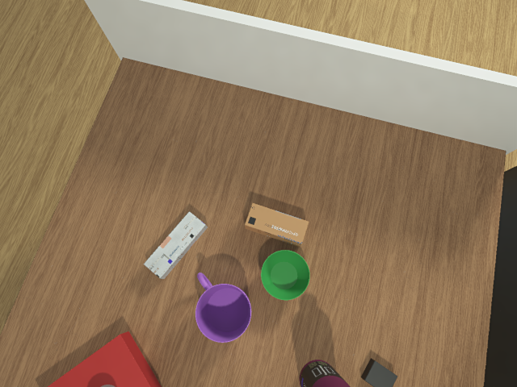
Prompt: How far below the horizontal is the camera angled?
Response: approximately 75 deg

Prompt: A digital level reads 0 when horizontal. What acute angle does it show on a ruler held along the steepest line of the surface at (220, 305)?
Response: approximately 0 deg

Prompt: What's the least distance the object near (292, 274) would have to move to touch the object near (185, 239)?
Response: approximately 14 centimeters

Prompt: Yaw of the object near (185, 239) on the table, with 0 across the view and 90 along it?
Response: approximately 52 deg

